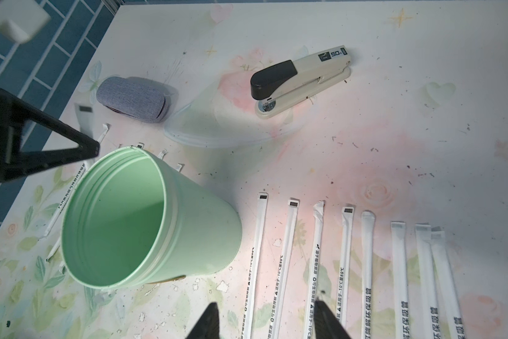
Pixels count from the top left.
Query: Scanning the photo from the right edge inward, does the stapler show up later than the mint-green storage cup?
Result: No
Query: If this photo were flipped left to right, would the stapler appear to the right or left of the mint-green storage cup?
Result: Left
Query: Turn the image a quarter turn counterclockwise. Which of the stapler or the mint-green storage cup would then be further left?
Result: The stapler
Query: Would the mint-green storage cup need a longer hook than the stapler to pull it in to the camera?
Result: No
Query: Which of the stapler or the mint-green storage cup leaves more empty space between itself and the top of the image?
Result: The mint-green storage cup
